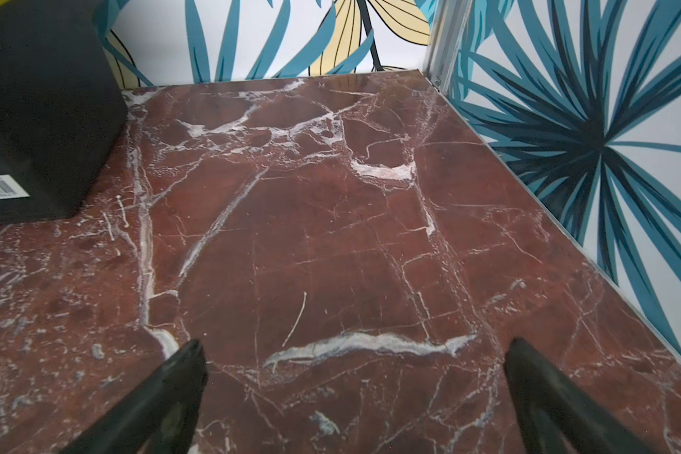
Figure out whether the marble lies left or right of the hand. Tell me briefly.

Left!

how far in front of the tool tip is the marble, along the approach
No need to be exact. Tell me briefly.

6 inches or so.

